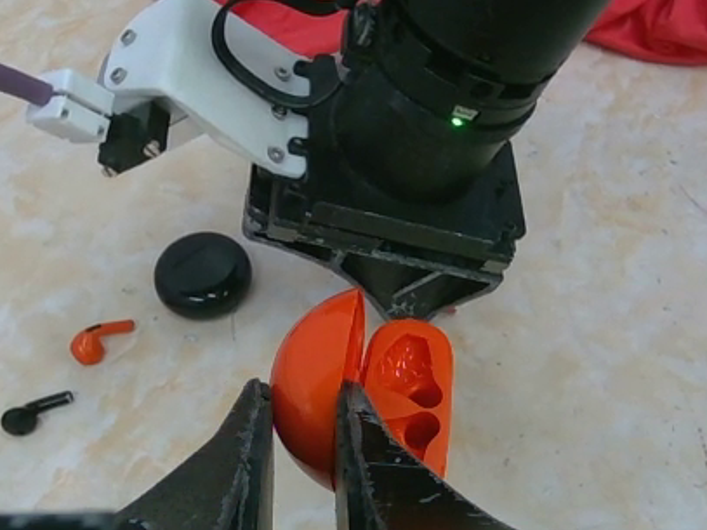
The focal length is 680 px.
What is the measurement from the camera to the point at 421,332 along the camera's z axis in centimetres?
16.4

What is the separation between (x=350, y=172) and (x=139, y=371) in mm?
156

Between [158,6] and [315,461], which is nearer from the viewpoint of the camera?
[315,461]

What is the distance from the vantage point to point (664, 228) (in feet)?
1.222

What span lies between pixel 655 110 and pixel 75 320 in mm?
358

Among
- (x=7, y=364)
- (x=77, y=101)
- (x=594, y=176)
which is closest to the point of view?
(x=77, y=101)

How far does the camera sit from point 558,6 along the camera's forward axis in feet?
0.572

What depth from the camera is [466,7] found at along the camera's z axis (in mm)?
179

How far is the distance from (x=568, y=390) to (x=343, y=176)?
157 mm

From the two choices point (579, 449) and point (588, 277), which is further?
point (588, 277)

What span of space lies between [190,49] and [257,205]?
54 millimetres

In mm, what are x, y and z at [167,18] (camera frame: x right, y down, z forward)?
(-60, -79, 219)

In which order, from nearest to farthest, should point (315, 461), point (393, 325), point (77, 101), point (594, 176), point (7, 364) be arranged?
point (315, 461), point (393, 325), point (77, 101), point (7, 364), point (594, 176)

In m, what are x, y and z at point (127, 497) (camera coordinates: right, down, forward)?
(-0.097, 0.100, 0.279)

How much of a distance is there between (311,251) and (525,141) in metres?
0.208

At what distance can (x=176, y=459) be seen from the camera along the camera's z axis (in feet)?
0.952

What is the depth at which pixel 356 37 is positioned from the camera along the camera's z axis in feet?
0.691

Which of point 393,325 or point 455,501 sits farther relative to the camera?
point 393,325

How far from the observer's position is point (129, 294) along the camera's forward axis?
0.345 metres

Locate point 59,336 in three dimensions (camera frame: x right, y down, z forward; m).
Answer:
(-0.148, 0.036, 0.329)

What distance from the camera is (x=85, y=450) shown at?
292mm

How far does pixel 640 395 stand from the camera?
311 millimetres

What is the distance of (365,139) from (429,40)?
0.131 ft
